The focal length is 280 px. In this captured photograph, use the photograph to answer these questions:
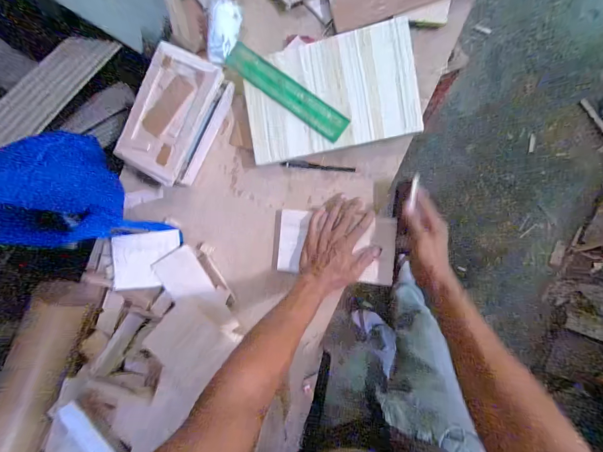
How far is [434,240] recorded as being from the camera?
43.3 cm

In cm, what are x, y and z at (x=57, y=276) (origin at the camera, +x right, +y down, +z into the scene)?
(-48.5, 10.0, 55.8)

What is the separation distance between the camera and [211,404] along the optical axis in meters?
0.271

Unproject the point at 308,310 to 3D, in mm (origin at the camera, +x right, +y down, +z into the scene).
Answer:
(11, 126, 417)

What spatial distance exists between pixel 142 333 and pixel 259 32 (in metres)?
0.643

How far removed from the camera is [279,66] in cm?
50.0

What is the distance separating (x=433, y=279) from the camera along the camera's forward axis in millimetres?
412

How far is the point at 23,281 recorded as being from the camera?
0.490 m

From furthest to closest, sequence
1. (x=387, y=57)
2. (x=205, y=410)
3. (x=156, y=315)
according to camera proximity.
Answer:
(x=156, y=315) → (x=387, y=57) → (x=205, y=410)

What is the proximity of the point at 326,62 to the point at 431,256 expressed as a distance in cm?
36.6

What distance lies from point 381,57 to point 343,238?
12.16 inches

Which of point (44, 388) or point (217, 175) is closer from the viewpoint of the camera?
point (217, 175)

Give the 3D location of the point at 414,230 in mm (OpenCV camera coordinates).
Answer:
(179, 7, 443)

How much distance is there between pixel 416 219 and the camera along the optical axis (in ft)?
1.463

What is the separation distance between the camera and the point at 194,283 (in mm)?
552

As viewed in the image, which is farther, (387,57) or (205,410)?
(387,57)

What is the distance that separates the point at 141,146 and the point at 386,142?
43.8 centimetres

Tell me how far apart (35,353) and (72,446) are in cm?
19.9

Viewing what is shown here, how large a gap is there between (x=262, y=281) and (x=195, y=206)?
0.202 m

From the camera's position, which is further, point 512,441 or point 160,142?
point 160,142

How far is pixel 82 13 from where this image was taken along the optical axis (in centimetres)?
59.5

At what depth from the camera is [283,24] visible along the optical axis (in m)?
0.540

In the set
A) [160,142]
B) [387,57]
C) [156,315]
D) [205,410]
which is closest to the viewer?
[205,410]
